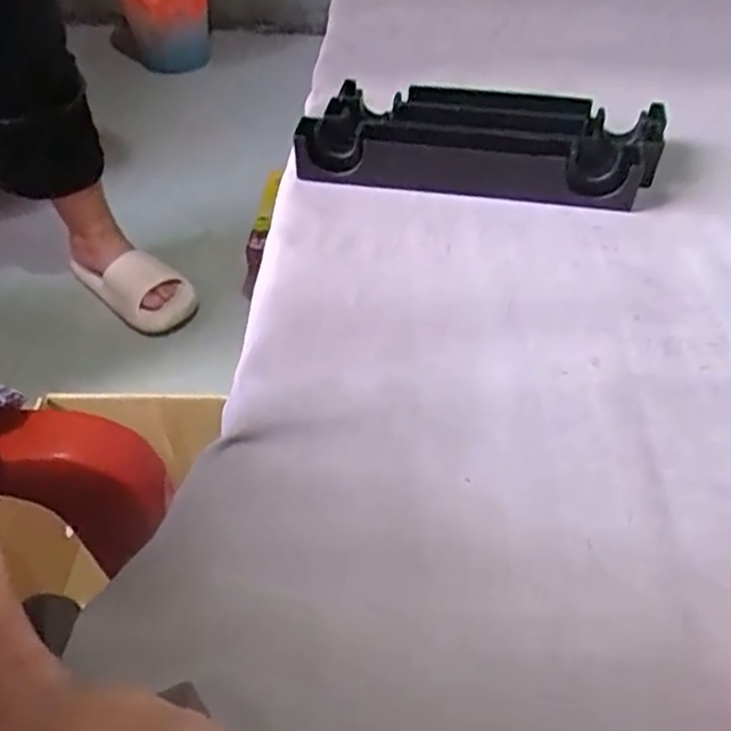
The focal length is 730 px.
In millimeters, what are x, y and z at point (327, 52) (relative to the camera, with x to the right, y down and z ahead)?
(-34, -280, 656)

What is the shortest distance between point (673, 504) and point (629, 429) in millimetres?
38

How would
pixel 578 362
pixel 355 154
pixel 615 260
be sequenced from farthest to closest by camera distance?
pixel 355 154 → pixel 615 260 → pixel 578 362

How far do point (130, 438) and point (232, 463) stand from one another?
0.091m

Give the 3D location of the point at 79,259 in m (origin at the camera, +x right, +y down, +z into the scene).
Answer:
(-0.440, -0.164, 1.126)

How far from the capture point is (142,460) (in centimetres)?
37.1

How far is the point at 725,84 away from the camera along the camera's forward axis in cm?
57.1

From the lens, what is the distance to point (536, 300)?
1.207 ft

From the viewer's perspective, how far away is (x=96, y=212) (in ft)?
3.466

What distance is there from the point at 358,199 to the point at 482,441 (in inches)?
7.76

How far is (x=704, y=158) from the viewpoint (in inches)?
18.30

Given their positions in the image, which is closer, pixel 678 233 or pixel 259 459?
pixel 259 459

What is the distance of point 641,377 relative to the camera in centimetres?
33.4

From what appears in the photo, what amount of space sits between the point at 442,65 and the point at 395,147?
0.701 ft

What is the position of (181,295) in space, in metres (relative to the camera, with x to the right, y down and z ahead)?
(-0.275, -0.105, 1.096)

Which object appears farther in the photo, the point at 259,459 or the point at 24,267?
the point at 24,267

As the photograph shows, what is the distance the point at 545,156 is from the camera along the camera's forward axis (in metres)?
0.417

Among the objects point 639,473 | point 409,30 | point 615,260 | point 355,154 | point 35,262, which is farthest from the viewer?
point 35,262

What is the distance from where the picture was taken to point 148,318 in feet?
3.641

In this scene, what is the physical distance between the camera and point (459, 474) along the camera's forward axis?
0.296 metres

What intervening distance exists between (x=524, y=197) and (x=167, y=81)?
157.7cm

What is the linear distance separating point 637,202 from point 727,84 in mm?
223

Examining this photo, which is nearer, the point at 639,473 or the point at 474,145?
the point at 639,473
